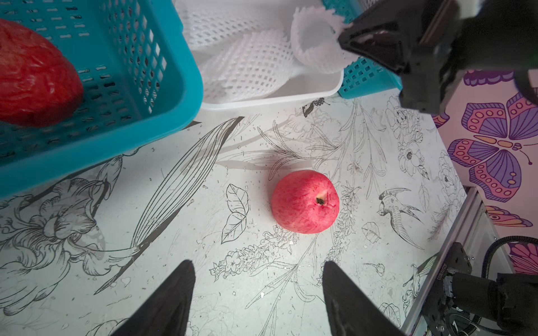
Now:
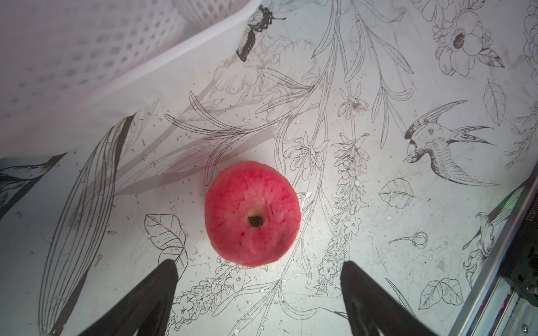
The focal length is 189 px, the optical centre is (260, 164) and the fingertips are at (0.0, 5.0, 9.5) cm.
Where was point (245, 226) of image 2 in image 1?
[315, 201]
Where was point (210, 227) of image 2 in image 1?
[295, 196]
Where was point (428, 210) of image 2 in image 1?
[387, 251]
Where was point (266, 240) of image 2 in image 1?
[325, 212]
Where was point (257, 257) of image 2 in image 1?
[318, 221]
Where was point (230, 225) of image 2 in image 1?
[310, 197]
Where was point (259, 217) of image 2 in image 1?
[322, 200]
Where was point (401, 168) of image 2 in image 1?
[375, 216]
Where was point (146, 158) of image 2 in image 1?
[240, 147]
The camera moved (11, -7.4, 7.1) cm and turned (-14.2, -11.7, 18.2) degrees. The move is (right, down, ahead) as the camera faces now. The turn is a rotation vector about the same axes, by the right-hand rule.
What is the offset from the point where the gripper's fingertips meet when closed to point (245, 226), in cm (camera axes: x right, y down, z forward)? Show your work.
In image 1: (315, 201)
Lens distortion: small
With the camera's turn undone = (315, 201) rotated by (14.2, 11.7, -18.2) degrees = (361, 128)
Shift in x = 361 - 245 = 116 px
Pixels from centre = 361 - 260 = 101 px
Depth = (focal length * move right - pixels from centre * move ahead) / shift = (189 * 11 - 101 * 7.1) / 116 = (2079 - 717.1) / 116 = 1361.9 / 116 = 11.7 cm
Right of the camera ≈ -0.9 cm
Down from the camera ≈ 3.6 cm
Offset = (right, down, depth) - fingertips = (-0.9, 3.6, 11.7) - (0.0, 5.0, 9.5) = (-0.9, -1.4, 2.2) cm
If I closed now, would that point be between the fingertips? no
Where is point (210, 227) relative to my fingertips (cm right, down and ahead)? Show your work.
In image 1: (295, 196)
Lens distortion: small
With the camera's turn undone = (295, 196) rotated by (14.2, 11.7, -18.2) degrees = (338, 130)
Shift in x = 338 - 210 = 128 px
Pixels from centre = 338 - 260 = 78 px
Depth = (focal length * move right - pixels from centre * move ahead) / shift = (189 * 11 - 78 * 7.1) / 128 = (2079 - 553.8) / 128 = 1525.2 / 128 = 11.9 cm
Right of the camera ≈ -3.1 cm
Down from the camera ≈ 3.7 cm
Offset = (right, down, depth) - fingertips = (-3.1, 3.7, 11.9) - (0.0, 5.0, 9.5) = (-3.1, -1.3, 2.4) cm
If I closed now, would that point be between the fingertips? no
